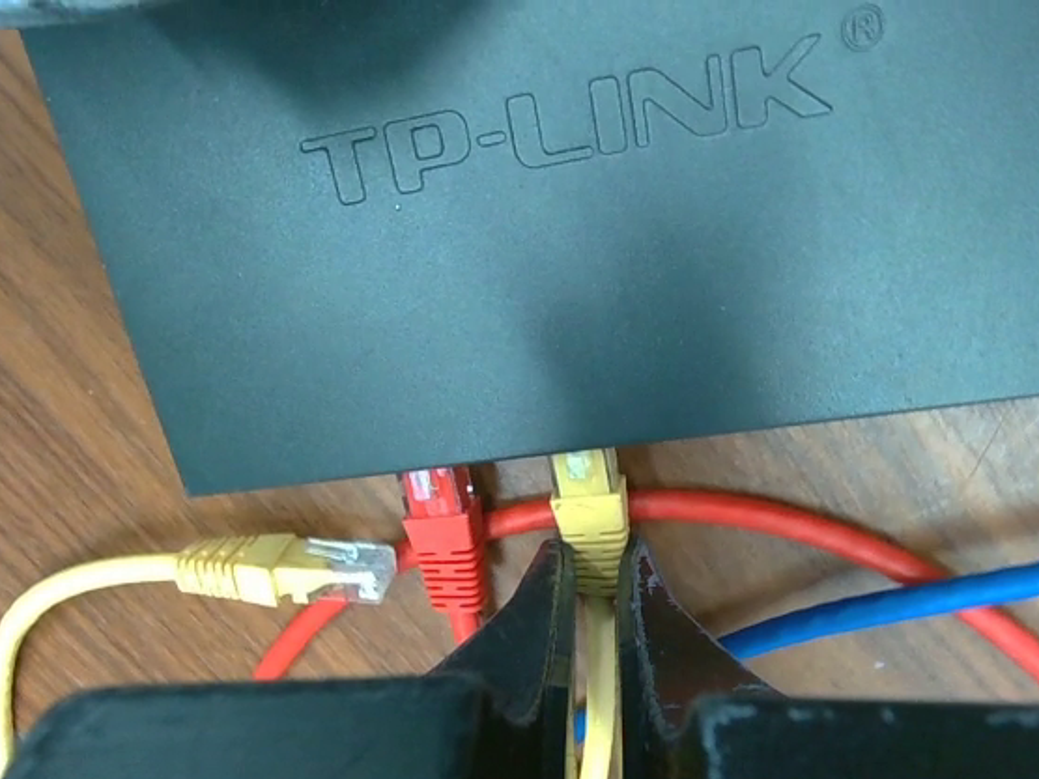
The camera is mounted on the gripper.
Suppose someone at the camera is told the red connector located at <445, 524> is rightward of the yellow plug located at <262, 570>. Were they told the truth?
yes
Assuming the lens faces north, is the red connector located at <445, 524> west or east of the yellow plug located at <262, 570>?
east
